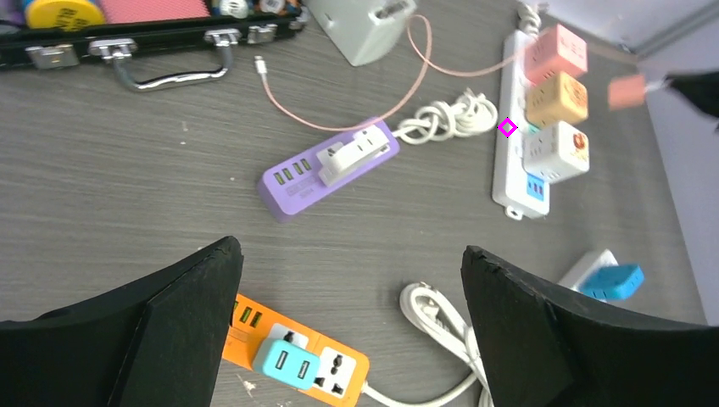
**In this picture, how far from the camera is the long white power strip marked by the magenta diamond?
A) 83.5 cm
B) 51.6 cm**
B)

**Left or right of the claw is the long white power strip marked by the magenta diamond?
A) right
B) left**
A)

